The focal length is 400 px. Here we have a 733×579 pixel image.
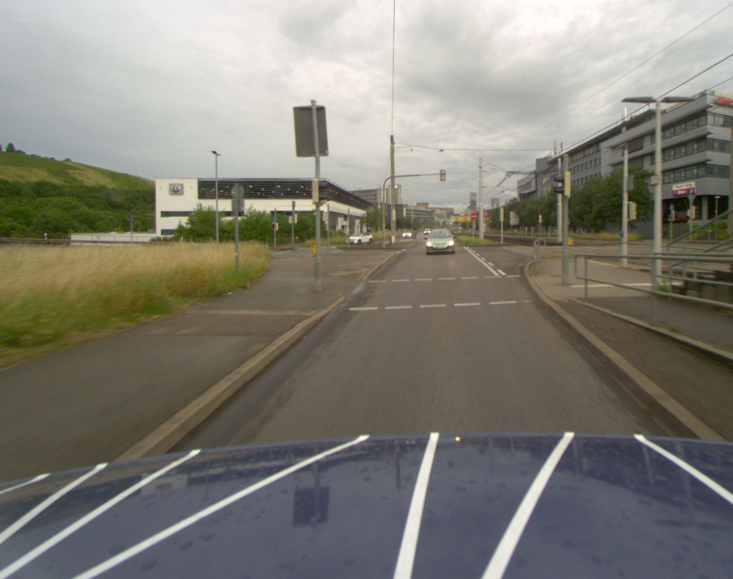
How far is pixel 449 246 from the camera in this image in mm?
23805

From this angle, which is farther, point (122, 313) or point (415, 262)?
point (415, 262)

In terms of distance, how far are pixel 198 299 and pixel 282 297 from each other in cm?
180

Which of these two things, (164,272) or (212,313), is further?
(164,272)

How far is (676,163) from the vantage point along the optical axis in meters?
50.9

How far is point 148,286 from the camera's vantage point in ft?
26.8

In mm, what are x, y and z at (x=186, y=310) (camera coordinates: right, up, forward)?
(-3327, -348, 8500)

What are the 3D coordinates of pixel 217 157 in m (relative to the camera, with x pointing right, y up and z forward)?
(-12.30, 11.39, 35.49)

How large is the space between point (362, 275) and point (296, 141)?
17.6 ft

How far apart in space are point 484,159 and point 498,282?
31.9 meters

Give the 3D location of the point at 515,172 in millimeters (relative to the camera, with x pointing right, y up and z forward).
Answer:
(15658, 12108, 38510)

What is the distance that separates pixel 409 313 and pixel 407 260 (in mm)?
13212

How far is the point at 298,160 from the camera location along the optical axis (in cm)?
1001

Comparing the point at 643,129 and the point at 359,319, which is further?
the point at 643,129

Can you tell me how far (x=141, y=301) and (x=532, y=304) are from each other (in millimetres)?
7208

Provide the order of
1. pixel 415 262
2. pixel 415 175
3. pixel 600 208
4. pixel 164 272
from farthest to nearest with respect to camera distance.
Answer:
pixel 600 208 > pixel 415 175 > pixel 415 262 > pixel 164 272

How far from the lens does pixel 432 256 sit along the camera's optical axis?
23141mm

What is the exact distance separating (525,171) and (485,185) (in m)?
4.42

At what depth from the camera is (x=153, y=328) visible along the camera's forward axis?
7.23 metres

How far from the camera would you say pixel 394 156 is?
42095 mm

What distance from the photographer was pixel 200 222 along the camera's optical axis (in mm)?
48341

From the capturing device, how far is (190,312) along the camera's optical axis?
336 inches

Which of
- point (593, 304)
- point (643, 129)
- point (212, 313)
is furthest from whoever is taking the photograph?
point (643, 129)
